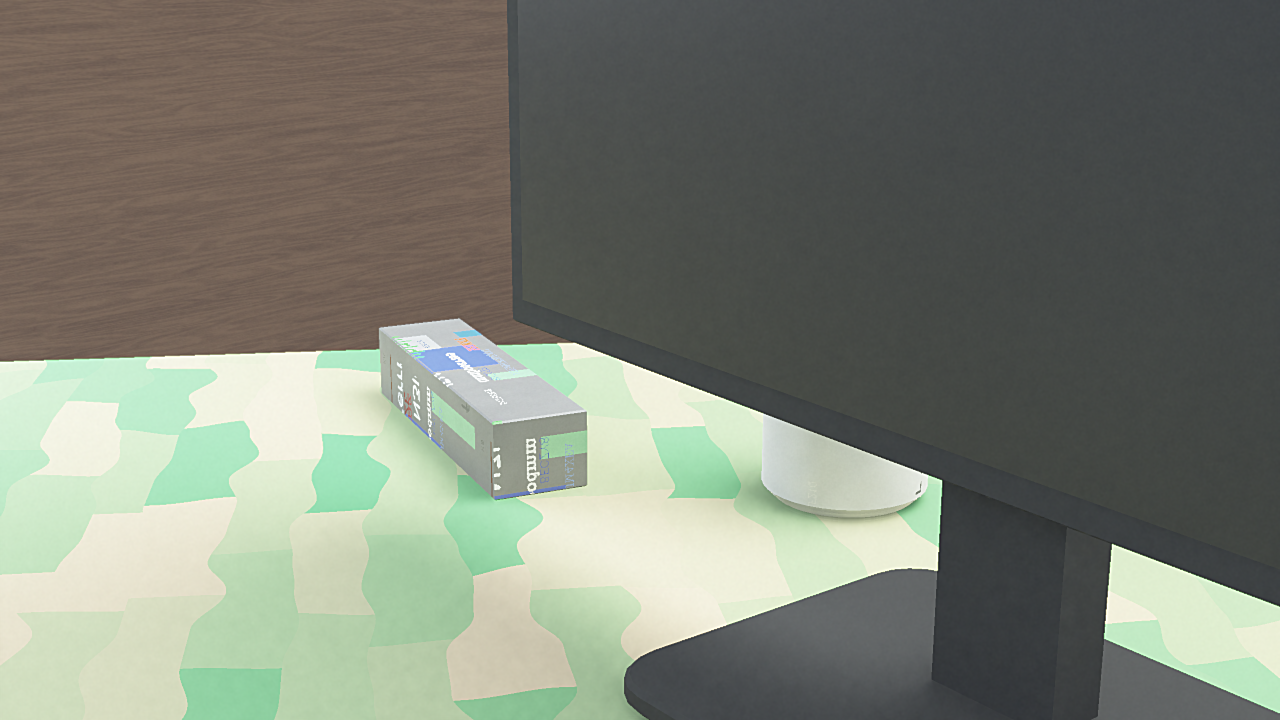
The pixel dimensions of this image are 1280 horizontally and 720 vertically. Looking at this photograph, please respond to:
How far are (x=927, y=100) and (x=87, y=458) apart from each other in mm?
508

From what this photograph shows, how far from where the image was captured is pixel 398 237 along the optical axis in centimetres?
355.0

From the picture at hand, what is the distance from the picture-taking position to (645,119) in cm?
70.2

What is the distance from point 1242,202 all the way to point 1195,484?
0.086 metres

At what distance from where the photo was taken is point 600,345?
2.477ft

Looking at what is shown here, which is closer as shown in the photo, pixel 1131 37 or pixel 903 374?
pixel 1131 37

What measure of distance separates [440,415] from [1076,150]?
444 mm

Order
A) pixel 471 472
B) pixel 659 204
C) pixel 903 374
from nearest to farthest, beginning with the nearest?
pixel 903 374
pixel 659 204
pixel 471 472

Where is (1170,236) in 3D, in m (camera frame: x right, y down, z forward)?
(0.155, -0.036, 0.515)

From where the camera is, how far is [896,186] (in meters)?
0.599

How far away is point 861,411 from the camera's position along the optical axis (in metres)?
0.633

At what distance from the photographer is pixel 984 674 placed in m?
0.621

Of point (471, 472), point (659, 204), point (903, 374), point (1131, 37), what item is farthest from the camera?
point (471, 472)

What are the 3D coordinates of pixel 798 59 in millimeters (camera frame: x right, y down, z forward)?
(56, -107, 627)

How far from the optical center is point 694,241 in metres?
0.691

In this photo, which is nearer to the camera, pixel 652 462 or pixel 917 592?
pixel 917 592

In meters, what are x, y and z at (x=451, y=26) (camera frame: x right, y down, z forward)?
(-0.376, -0.665, 3.526)

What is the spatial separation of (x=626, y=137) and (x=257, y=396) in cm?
36.8

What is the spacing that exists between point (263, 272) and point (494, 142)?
0.585 m

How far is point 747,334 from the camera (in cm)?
67.5

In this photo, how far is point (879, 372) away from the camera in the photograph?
24.48 inches

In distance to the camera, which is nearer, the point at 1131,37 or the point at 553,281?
the point at 1131,37

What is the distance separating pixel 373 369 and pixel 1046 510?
55.7cm
